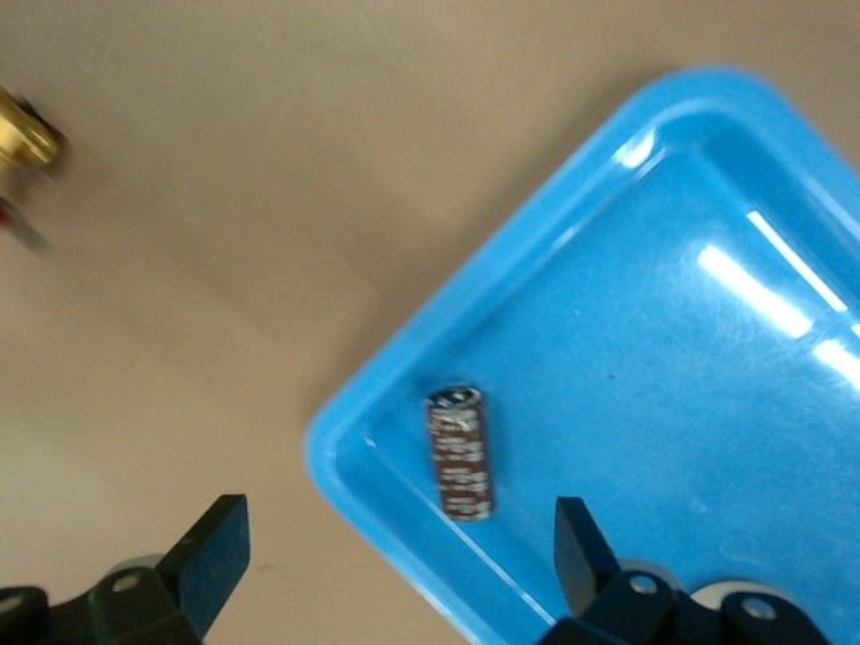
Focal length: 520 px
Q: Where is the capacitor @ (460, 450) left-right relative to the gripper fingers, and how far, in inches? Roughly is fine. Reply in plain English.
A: The lateral offset of the capacitor @ (460, 450) from the gripper fingertips is 1 inch right.
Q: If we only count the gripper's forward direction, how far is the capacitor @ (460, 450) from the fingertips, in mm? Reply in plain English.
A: The approach depth from the fingertips to the capacitor @ (460, 450) is about 83 millimetres.
